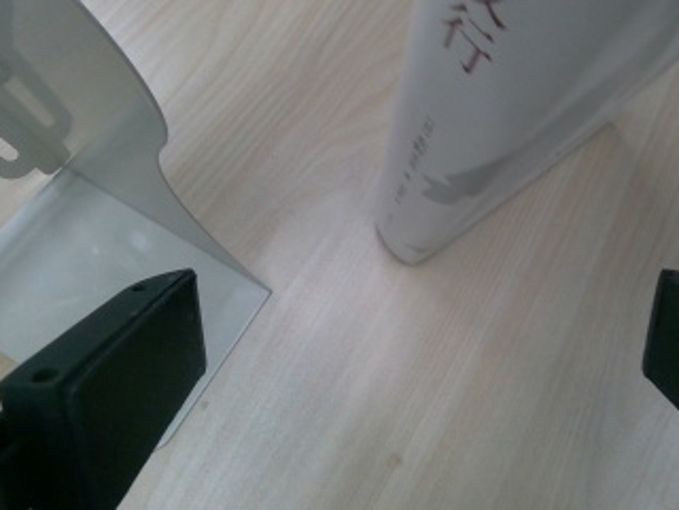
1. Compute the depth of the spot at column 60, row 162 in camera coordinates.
about 250 millimetres
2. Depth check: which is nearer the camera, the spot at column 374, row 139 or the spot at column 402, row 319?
the spot at column 402, row 319
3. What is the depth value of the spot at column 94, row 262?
about 233 millimetres
